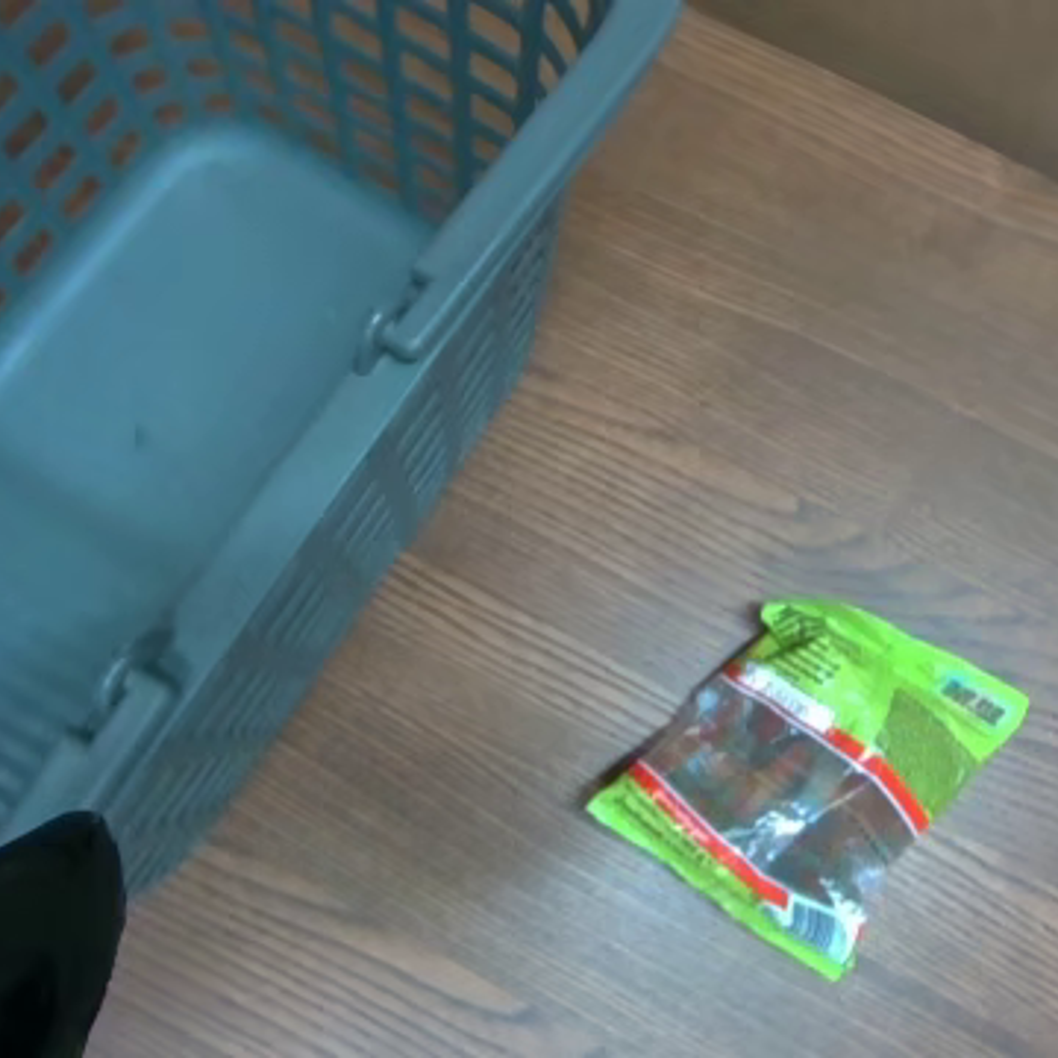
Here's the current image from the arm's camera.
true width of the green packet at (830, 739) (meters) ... 0.12
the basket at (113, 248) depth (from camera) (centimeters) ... 51
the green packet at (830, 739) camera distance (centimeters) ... 44
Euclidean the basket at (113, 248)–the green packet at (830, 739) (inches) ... 18
